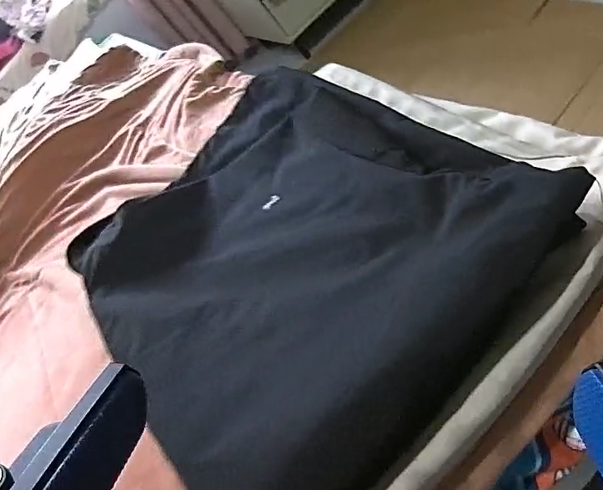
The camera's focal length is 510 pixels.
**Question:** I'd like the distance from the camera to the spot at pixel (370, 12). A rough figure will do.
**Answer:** 59 in

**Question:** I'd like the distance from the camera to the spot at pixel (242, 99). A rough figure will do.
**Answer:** 17 in

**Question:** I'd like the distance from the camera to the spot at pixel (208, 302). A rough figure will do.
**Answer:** 13 in

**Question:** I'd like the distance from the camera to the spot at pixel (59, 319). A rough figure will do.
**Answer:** 24 in

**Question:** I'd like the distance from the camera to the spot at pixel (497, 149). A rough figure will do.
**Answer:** 13 in

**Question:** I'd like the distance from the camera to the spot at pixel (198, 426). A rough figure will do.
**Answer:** 10 in

